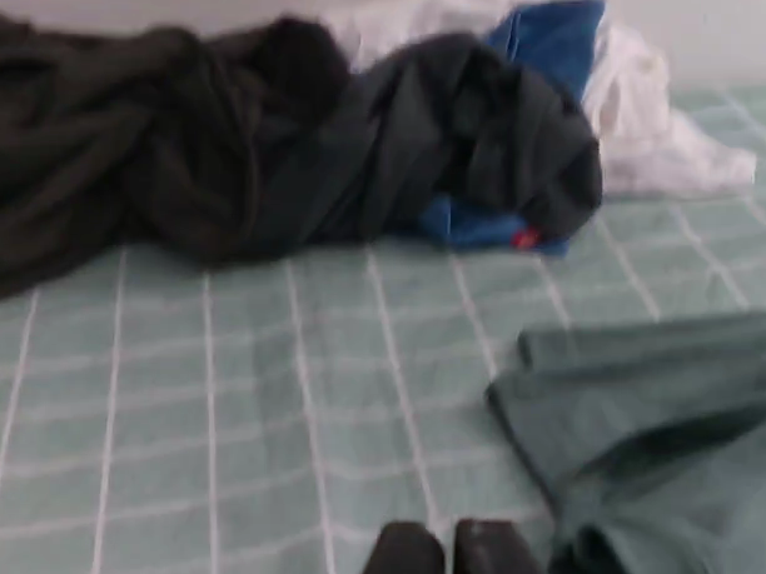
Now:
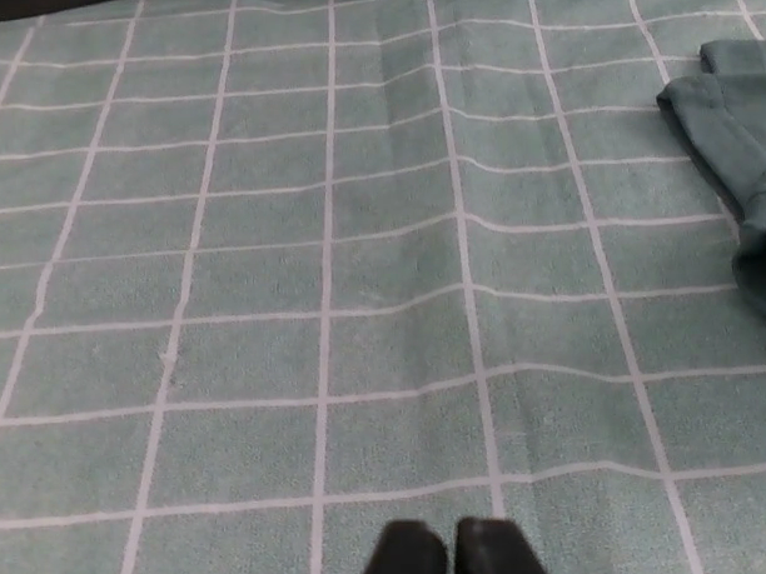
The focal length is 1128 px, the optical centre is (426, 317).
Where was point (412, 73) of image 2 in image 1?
[280, 373]
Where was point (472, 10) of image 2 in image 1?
[329, 299]
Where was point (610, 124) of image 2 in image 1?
[447, 417]
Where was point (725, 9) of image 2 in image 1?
[538, 289]
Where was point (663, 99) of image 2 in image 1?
[490, 394]
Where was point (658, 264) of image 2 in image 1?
hidden
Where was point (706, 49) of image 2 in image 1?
[523, 337]
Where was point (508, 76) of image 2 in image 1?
[362, 372]
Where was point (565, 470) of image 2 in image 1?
out of view
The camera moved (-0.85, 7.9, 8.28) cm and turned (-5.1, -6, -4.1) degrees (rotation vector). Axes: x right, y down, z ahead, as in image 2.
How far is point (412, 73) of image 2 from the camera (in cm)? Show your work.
In image 1: (280, 373)
Lens distortion: small
Without the rotation = (280, 373) rotated by (5.1, 6, 4.1) degrees = (399, 266)
Disparity in y = 266 - 73 = 193 px
Pixels from centre = 266 - 317 = -51 px
Depth = (focal length * move down - pixels from centre * move ahead) / disparity = (1128 * 7.9 - (-51) * 8.28) / 193 = (8911.2 - (-422.28)) / 193 = 9333.48 / 193 = 48.4 cm
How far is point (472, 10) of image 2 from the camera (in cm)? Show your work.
In image 1: (329, 299)
Lens distortion: small
Without the rotation = (329, 299) rotated by (5.1, 6, 4.1) degrees = (452, 196)
Disparity in y = 196 - 10 = 186 px
Pixels from centre = 196 - 317 = -121 px
Depth = (focal length * move down - pixels from centre * move ahead) / disparity = (1128 * 7.9 - (-121) * 8.28) / 186 = (8911.2 - (-1001.88)) / 186 = 9913.08 / 186 = 53.3 cm
